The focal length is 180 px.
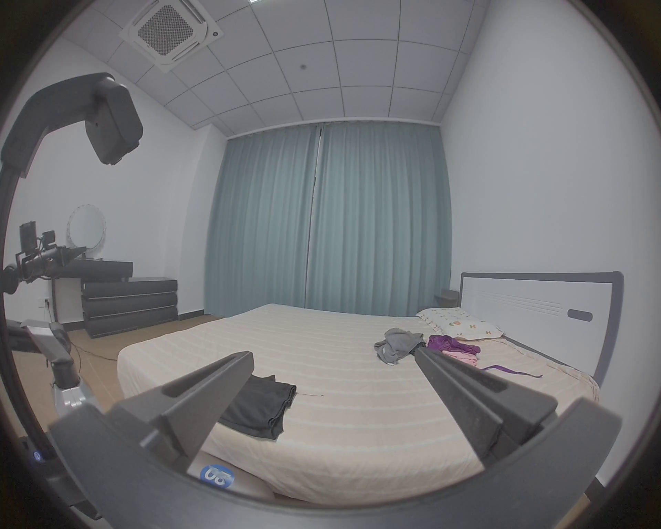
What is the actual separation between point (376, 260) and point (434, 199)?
1.026 metres

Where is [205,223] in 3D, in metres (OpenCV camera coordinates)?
(-1.860, -0.618, 2.285)

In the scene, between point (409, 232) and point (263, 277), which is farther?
point (263, 277)

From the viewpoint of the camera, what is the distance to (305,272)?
6.909ft

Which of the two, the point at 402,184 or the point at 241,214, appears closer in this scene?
the point at 402,184

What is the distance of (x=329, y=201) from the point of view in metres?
2.080

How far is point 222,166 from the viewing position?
238.9 centimetres

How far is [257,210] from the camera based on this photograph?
2.239 metres

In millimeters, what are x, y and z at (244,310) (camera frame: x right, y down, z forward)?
(-1149, 616, 2223)

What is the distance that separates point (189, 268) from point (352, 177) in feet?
8.213

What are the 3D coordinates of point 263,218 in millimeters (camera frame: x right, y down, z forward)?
(-865, -607, 2215)

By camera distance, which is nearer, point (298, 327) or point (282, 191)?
point (298, 327)

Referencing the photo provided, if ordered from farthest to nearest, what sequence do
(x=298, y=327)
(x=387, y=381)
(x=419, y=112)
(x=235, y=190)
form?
(x=235, y=190) → (x=419, y=112) → (x=298, y=327) → (x=387, y=381)

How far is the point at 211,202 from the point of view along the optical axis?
2.359 metres

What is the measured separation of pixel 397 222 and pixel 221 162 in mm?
2835

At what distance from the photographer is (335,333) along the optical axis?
1.118 meters

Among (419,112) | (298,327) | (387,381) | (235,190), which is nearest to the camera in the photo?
(387,381)

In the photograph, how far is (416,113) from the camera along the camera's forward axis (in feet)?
5.773

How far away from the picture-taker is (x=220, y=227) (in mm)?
2328

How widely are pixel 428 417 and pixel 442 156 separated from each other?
265.8 centimetres

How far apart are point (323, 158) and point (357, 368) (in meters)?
2.323

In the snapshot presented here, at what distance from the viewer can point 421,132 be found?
6.279 ft

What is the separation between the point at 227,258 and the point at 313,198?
1.429 meters
